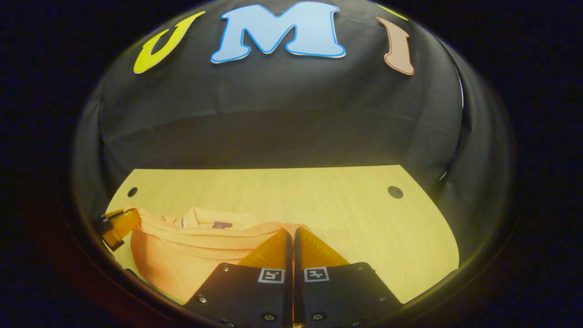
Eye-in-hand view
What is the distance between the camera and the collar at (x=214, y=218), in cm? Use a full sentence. Looking through the camera, the collar at (x=214, y=218) is about 24.6 cm away.
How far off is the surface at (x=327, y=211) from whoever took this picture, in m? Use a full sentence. The surface at (x=327, y=211) has a depth from the camera of 0.293 m.
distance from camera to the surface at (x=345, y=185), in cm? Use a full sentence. In camera coordinates, the surface at (x=345, y=185) has a depth of 36.3 cm.
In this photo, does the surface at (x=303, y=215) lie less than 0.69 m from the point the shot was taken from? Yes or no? yes
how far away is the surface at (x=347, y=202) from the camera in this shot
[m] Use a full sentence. The estimated depth of the surface at (x=347, y=202) from the camera is 0.313 m.
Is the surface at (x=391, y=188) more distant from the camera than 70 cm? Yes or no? no
